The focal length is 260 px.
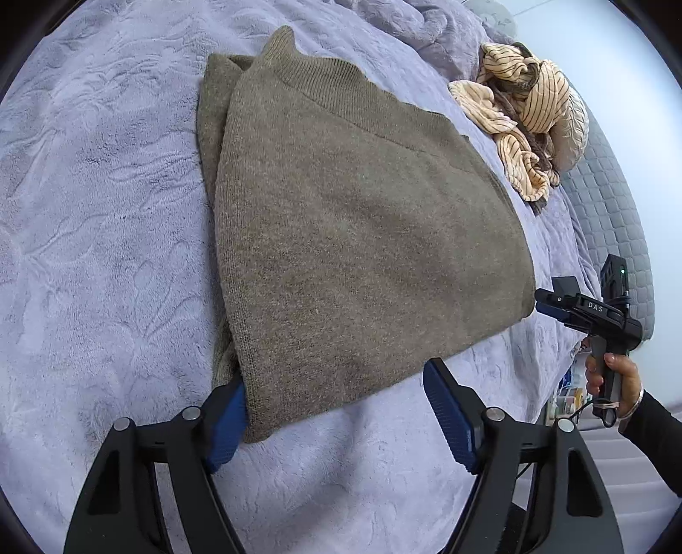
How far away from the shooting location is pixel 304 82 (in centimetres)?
14.9

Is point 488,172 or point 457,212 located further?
point 488,172

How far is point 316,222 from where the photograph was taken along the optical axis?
134 mm

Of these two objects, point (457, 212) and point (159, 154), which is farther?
point (457, 212)

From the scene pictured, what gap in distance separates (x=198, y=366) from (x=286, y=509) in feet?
0.315

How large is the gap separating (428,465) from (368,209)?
0.212 m

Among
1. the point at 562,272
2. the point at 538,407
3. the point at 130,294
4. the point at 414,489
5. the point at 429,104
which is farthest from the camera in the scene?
the point at 562,272

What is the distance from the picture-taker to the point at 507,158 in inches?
19.37

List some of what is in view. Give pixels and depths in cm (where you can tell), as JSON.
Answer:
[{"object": "brown knit sweater", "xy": [362, 238], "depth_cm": 15.6}, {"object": "lilac blanket", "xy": [98, 212]}, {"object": "crumpled cream striped garment", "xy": [519, 111], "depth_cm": 49.2}]

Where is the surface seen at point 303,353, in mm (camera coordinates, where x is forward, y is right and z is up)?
(116, -18, -29)

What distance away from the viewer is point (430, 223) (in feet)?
0.656

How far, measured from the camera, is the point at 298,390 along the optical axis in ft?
0.367

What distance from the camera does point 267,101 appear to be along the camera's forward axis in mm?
124

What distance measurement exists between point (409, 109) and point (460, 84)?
439 millimetres

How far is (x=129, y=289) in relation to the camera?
0.088 m

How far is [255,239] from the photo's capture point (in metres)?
0.107

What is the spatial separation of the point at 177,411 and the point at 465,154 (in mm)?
403

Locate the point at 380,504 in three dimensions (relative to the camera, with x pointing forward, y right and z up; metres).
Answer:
(0.142, 0.027, -0.158)
